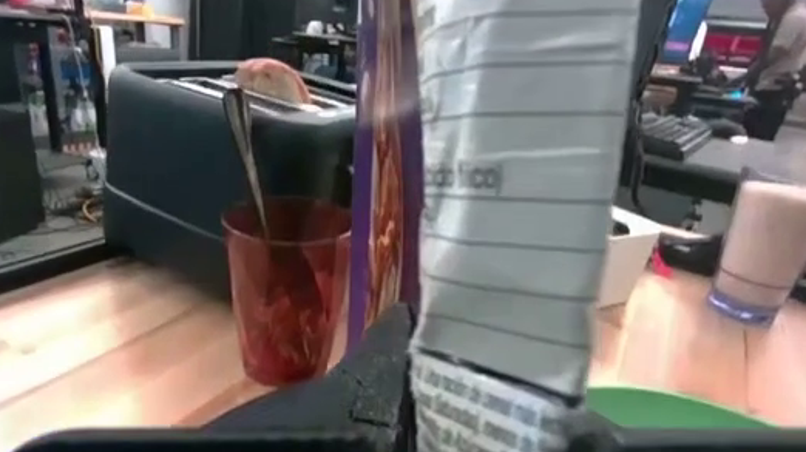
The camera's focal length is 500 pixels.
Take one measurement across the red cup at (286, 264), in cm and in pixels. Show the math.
Real size: about 13.2 cm
Edges: (286, 198), (286, 383)
Size in the image = 383 - 198 = 185 px
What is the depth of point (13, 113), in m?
2.354
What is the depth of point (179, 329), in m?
0.396
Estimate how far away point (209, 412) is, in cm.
31.6
